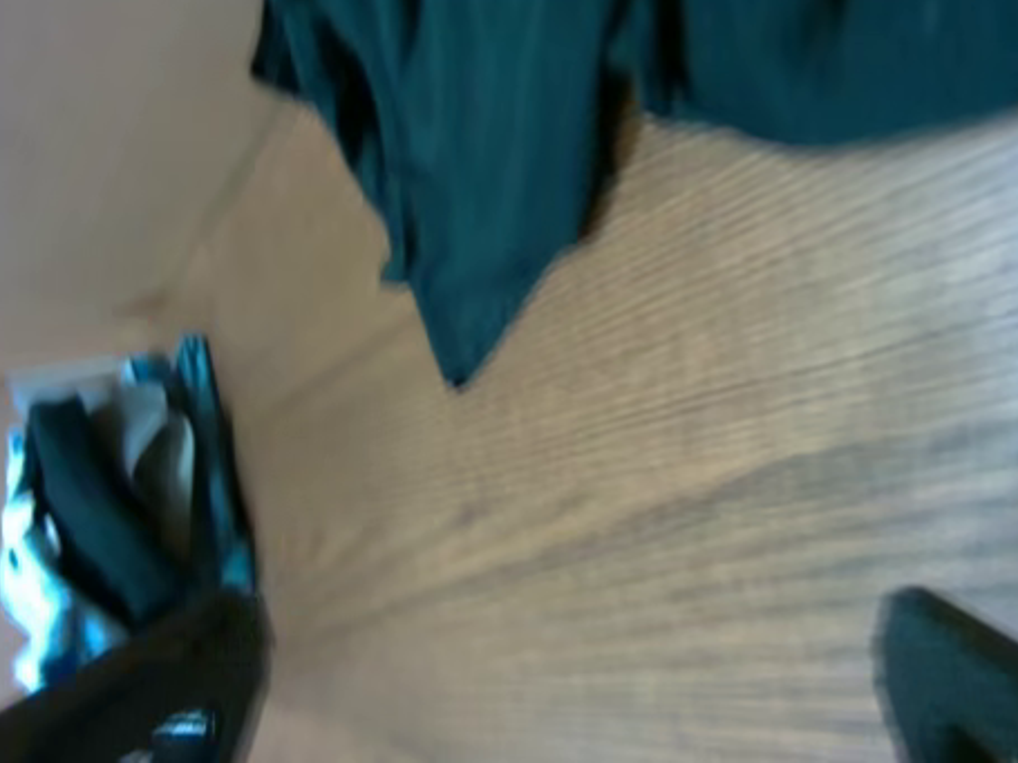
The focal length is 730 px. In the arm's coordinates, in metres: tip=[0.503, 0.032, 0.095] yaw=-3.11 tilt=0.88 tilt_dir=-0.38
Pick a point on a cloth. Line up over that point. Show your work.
Cloth: at (466, 61)
Where the gripper would land: (908, 480)
Offset right in the image ≈ -0.163 m
Offset up in the image ≈ 0.122 m
Image right, in the arm's axes = (cos(yaw), sin(yaw)) = (cos(-3.11), sin(-3.11)) = (-1.000, -0.032)
Image up, in the arm's axes = (-sin(yaw), cos(yaw)) = (0.032, -1.000)
Move = offset right × image right + offset up × image up = -0.163 × (-1.000, -0.032) + 0.122 × (0.032, -1.000) = (0.167, -0.117) m
New position = tip + move = (0.503, 0.032) + (0.167, -0.117) = (0.670, -0.085) m
Length of the move = √(0.167² + (-0.117)²) = 0.204 m
Lined up already (within 0.02 m)? 0.204 ≥ 0.02, so no
